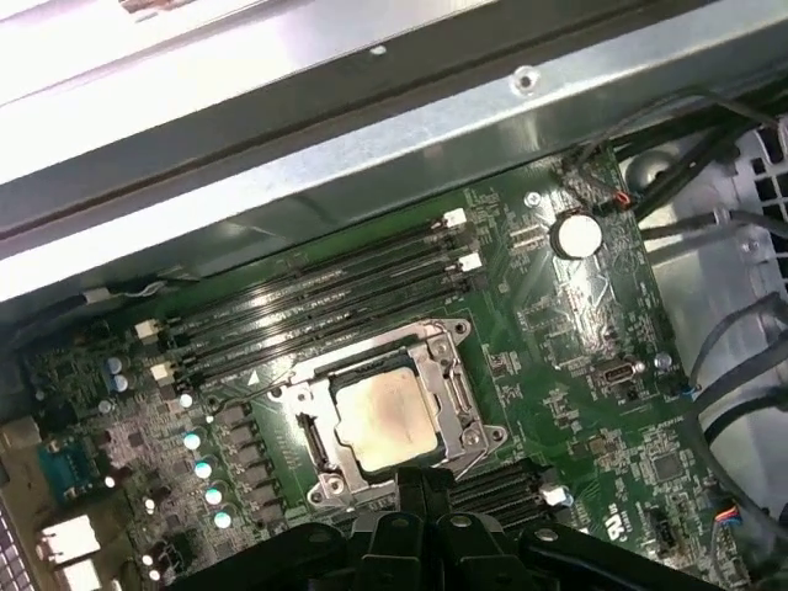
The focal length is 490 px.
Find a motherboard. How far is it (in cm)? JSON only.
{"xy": [477, 333], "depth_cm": 23.8}
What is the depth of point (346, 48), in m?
0.252
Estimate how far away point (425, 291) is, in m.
0.234
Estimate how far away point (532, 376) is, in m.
0.239
